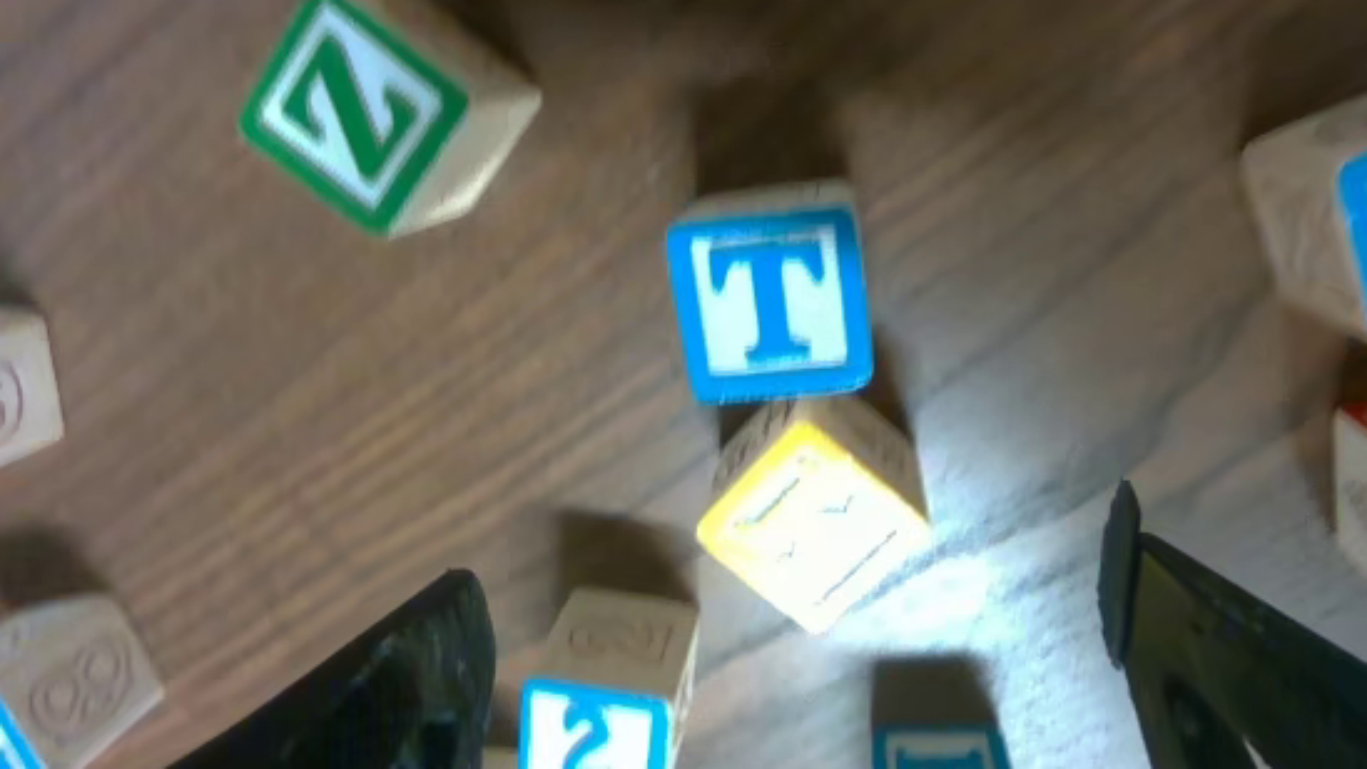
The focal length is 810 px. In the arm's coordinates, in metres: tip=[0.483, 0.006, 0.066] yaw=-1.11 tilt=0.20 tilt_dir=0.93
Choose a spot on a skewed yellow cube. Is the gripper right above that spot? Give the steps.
Skewed yellow cube: at (812, 513)
Spot straight below the gripper: (802, 471)
Error right in the picture ≈ 0.002 m
Error up in the picture ≈ -0.008 m
Picture right, in the arm's axes = (cos(yaw), sin(yaw)) = (cos(-1.11), sin(-1.11)) = (0.445, -0.896)
Picture up, in the arm's axes = (-sin(yaw), cos(yaw)) = (0.896, 0.445)
Move = error right · picture right + error up · picture up = 0.002 · (0.445, -0.896) + (-0.008) · (0.896, 0.445) = (-0.006, -0.005) m
Goal = tip + move = (0.483, 0.006) + (-0.006, -0.005) = (0.477, 0.001) m
Length of the move = √((-0.006)² + (-0.005)²) = 0.008 m
Lined up (within 0.02 m)? 0.008 < 0.02, so yes
